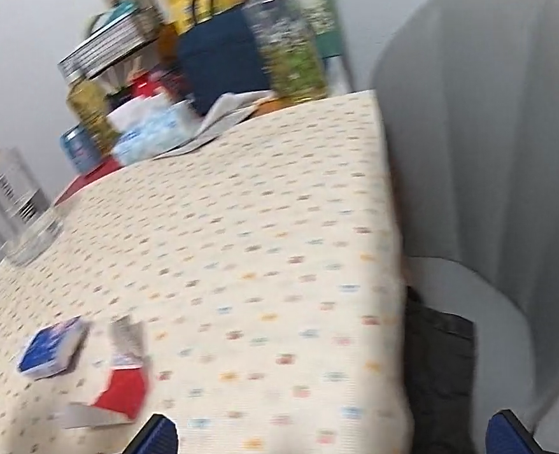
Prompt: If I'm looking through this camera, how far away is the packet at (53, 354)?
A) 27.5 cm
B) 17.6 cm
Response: A)

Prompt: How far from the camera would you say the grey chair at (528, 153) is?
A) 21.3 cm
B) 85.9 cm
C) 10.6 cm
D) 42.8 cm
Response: D)

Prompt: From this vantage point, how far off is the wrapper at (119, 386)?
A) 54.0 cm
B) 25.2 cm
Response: B)

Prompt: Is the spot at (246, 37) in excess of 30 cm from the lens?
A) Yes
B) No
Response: A)

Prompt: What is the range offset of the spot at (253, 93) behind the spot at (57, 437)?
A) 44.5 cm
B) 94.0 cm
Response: A)

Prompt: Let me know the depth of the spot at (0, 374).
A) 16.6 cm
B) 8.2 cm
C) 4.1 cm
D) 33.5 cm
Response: D)

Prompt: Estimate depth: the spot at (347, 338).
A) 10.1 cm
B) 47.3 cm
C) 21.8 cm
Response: C)

